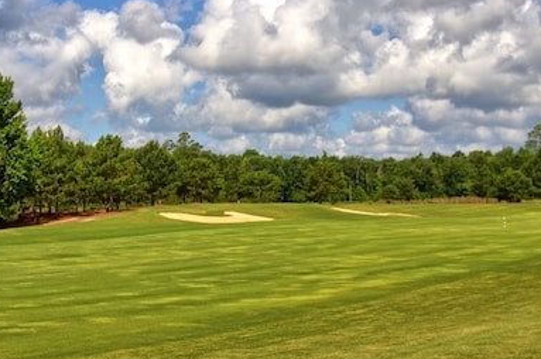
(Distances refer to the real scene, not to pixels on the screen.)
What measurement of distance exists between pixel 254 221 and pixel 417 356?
67.7 meters

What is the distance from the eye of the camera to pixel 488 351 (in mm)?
12328

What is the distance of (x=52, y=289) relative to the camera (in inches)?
1039

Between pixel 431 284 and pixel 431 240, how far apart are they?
18812 mm

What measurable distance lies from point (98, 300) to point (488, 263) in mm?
15739

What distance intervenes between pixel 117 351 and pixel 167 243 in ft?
108

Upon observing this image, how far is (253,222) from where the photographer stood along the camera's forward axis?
76.0 metres

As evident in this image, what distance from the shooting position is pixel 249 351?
14.7 meters

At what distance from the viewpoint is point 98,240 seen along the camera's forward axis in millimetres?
53409

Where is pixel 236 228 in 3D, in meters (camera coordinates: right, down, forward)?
(-2.97, 4.29, 64.59)

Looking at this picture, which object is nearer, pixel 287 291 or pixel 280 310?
pixel 280 310

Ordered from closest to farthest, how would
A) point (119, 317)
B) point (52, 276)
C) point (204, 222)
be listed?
point (119, 317), point (52, 276), point (204, 222)

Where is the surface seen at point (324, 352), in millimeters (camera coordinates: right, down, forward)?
(1017, 3271, 13935)

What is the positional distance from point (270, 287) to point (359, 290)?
332 cm

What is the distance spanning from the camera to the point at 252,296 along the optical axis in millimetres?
23484

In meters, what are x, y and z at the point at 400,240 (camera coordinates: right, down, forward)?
(7.72, 3.65, 43.56)

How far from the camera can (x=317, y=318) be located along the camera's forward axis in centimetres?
1859

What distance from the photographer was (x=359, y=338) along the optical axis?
15.3 meters

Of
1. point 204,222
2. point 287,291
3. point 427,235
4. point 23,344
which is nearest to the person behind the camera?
point 23,344

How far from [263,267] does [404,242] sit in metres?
13.4

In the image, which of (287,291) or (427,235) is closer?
(287,291)

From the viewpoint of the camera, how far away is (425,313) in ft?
60.9

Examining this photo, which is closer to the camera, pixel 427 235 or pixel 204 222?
pixel 427 235
